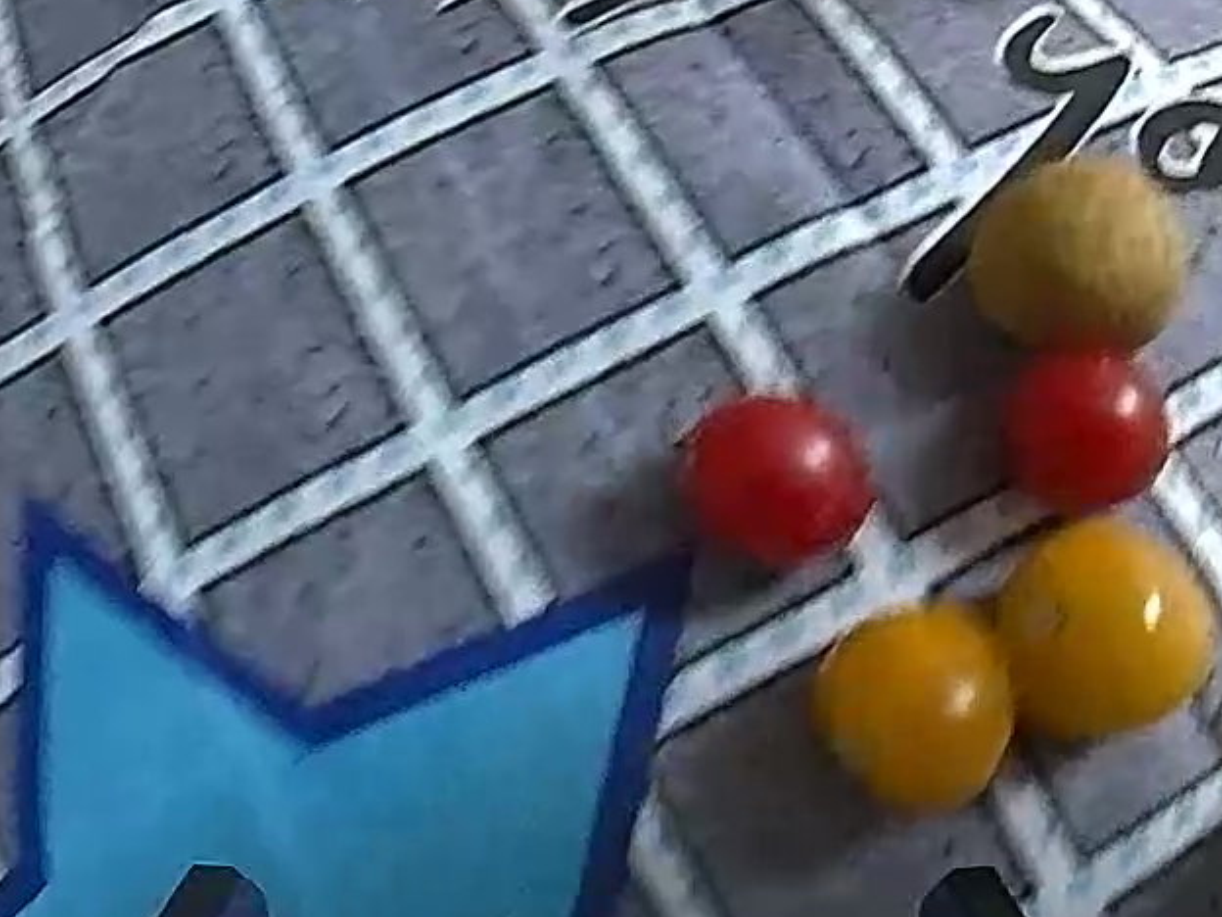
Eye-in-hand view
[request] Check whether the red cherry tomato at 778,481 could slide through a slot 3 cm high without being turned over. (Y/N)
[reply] Y.
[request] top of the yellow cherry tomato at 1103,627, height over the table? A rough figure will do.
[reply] Approximately 2 cm.
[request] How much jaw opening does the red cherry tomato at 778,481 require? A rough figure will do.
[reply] Approximately 2 cm.
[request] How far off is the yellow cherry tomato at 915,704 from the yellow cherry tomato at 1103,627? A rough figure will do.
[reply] Approximately 2 cm.
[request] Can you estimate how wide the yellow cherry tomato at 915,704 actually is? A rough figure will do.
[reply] Approximately 2 cm.
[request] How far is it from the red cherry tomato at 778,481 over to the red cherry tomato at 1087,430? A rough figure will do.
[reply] Approximately 4 cm.
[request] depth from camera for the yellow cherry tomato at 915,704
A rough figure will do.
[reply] Approximately 12 cm.
